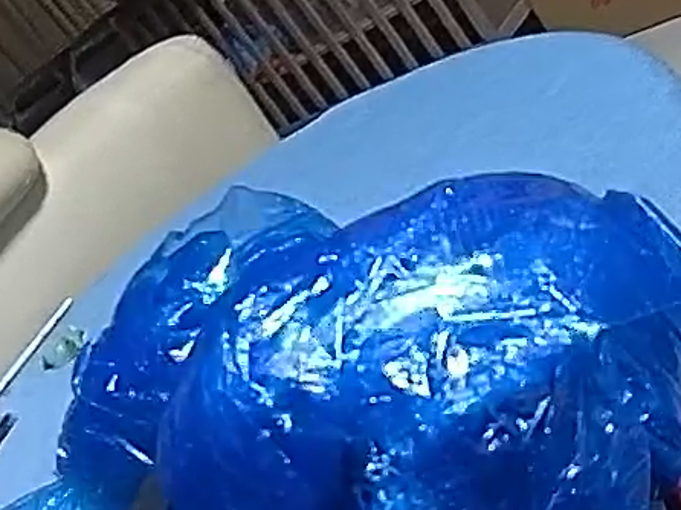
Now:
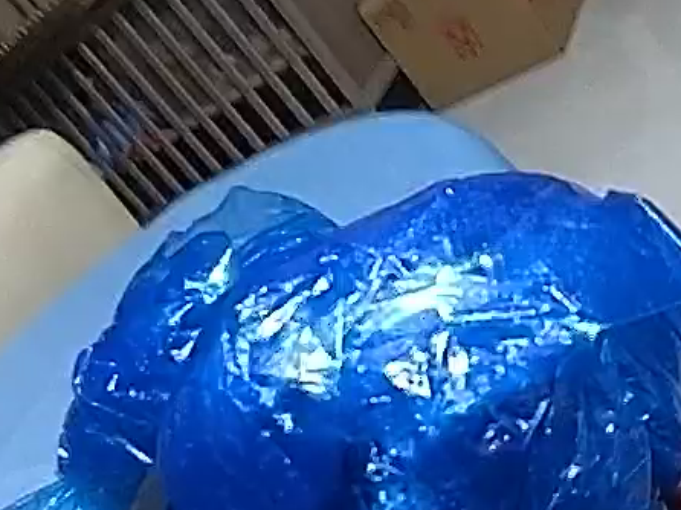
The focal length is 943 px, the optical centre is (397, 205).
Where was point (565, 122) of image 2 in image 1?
out of view
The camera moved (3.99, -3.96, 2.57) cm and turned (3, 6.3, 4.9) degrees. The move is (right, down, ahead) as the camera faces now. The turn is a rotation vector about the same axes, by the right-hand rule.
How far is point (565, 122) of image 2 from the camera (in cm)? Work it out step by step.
Same point in image 1: out of view, so can't triangulate
Depth by eye: about 205.9 cm
